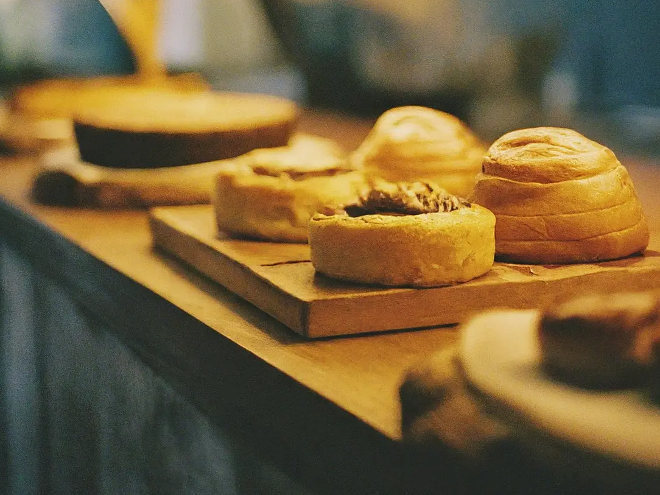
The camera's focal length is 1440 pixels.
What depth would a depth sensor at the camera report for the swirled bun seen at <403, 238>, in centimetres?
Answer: 80.8 cm.
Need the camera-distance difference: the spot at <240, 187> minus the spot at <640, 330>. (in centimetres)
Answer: 25.7 cm.
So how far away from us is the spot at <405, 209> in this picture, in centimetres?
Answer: 82.7 cm.
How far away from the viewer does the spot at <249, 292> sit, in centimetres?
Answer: 85.5 cm.
